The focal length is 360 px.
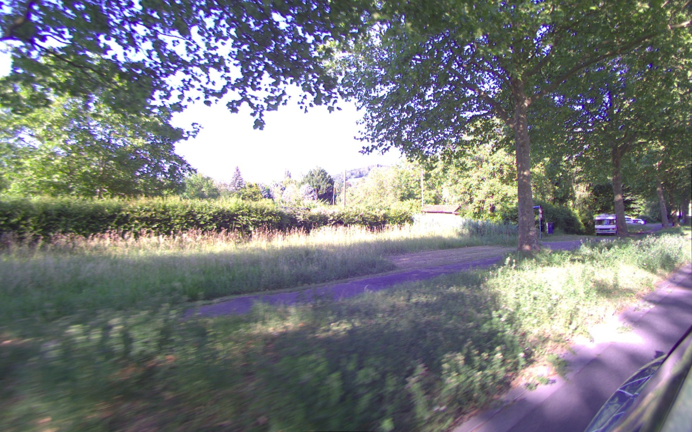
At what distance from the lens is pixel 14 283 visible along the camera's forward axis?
9.94 metres

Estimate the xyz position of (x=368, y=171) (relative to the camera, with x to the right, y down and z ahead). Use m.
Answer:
(5.98, -8.62, 79.54)

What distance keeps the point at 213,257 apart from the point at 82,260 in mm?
4558

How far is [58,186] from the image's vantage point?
56.6ft

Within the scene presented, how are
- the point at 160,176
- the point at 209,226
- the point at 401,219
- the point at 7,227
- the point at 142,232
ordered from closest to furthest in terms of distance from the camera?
the point at 7,227, the point at 142,232, the point at 209,226, the point at 160,176, the point at 401,219

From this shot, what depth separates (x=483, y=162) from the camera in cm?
4227

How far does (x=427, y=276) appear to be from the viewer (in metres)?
13.8

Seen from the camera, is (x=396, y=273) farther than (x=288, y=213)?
No

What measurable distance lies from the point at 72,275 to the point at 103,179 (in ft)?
34.1

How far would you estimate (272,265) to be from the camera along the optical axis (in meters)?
12.3

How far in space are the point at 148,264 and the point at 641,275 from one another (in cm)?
1416

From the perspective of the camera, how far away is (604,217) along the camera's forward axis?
47.8 metres

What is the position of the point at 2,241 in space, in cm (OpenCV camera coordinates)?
(-1281, 107, 1353)

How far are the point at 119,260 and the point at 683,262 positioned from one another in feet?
59.5

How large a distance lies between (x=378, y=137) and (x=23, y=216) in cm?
1404

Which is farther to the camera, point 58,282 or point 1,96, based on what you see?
point 58,282

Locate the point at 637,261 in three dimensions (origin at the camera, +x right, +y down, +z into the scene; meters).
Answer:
(7.58, 1.22, 9.15)

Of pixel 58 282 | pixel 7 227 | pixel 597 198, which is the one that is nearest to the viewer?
pixel 58 282

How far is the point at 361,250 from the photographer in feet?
60.2

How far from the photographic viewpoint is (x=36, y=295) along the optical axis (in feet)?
28.4

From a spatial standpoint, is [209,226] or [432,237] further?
[432,237]

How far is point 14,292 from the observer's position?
822 cm

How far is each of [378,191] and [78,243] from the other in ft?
217
